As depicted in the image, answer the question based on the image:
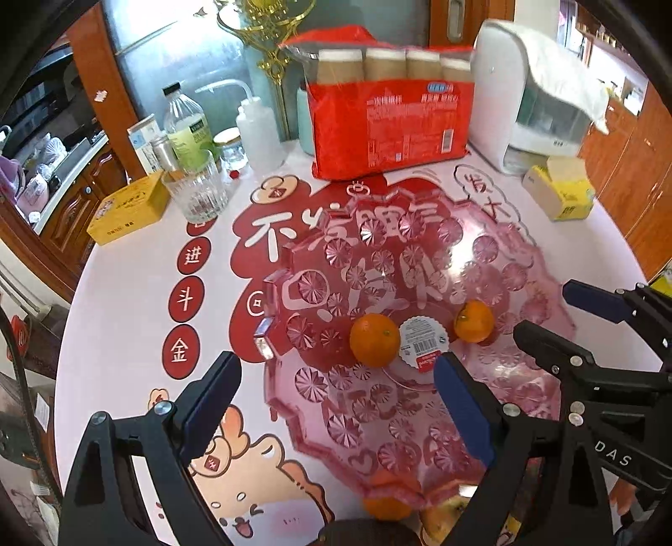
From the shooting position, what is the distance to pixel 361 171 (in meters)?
0.352

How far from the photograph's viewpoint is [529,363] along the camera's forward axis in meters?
0.178

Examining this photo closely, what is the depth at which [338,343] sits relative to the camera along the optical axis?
0.222 m

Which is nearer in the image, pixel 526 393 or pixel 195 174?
pixel 526 393

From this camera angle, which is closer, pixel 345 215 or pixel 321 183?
pixel 345 215

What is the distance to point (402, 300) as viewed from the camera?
0.260 metres

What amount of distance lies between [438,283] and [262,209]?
0.254 metres

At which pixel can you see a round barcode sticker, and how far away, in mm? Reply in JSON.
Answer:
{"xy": [422, 343], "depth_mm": 232}

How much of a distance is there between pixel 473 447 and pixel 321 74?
1.164 feet

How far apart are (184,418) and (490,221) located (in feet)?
0.947

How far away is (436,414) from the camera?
198mm

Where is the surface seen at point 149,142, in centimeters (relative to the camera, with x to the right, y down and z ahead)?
(-37.1, -28.6, 35.9)

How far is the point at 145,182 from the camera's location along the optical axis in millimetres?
359

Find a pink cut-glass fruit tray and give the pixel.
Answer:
(516, 269)

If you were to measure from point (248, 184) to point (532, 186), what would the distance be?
1.637 ft

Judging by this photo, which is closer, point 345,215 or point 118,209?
point 345,215

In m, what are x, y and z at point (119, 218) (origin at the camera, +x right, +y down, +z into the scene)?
(-0.384, -0.119, 0.330)

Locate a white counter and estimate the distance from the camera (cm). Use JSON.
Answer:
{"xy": [126, 294], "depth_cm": 28.9}

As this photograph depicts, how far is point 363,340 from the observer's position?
0.203 meters

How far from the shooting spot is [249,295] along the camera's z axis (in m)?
0.276
